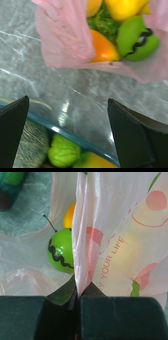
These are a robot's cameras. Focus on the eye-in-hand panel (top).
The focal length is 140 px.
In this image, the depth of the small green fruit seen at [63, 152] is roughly 25.4 centimetres.
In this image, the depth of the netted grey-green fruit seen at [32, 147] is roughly 22.7 centimetres.
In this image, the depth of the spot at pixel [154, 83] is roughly 33.9 centimetres.
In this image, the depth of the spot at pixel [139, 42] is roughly 23.8 centimetres.
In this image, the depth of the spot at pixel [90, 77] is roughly 34.1 centimetres.
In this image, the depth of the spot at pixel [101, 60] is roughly 29.1 centimetres.
